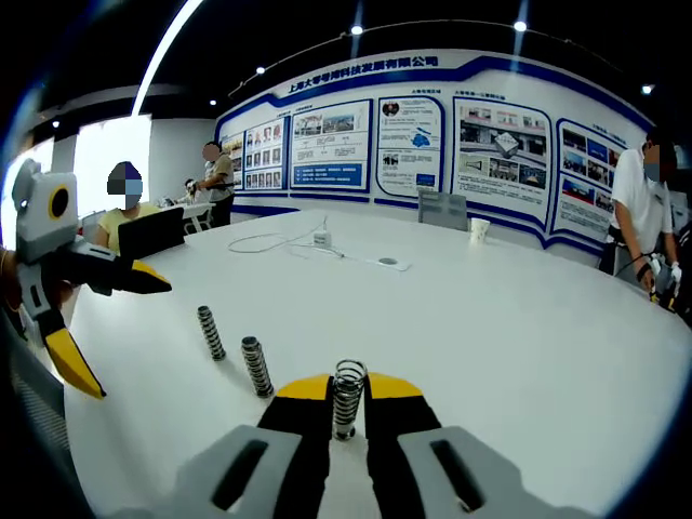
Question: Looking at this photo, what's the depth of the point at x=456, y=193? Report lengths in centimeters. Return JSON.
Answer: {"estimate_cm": 183.4}

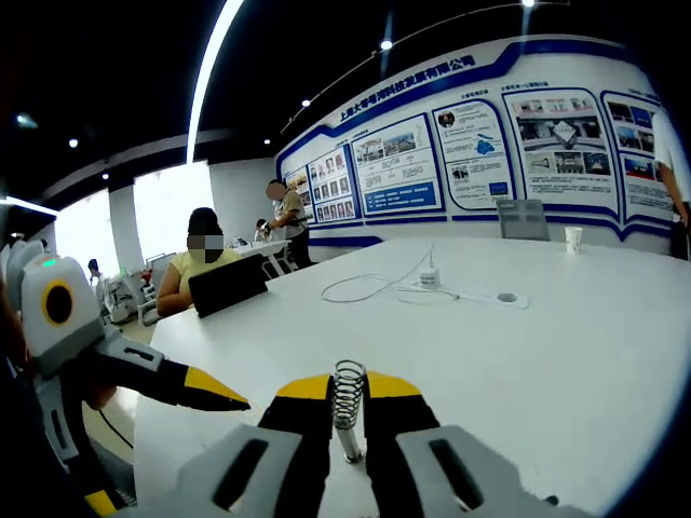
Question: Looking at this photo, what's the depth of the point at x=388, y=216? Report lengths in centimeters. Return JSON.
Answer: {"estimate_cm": 272.7}

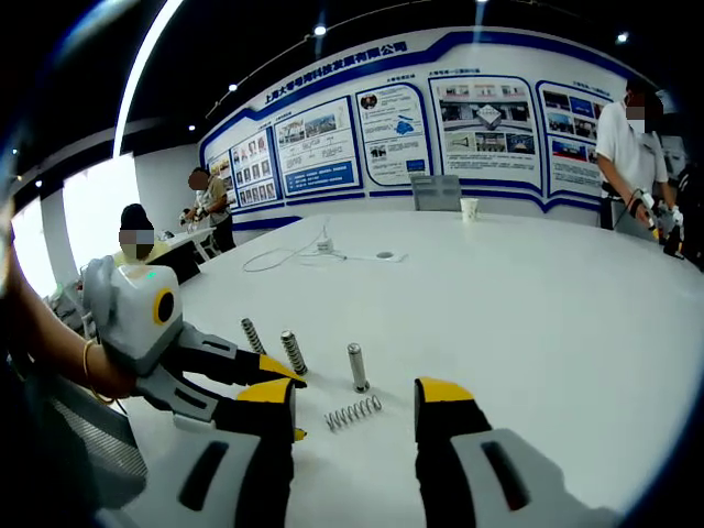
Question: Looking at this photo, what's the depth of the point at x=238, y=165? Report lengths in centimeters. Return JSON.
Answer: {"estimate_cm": 314.3}

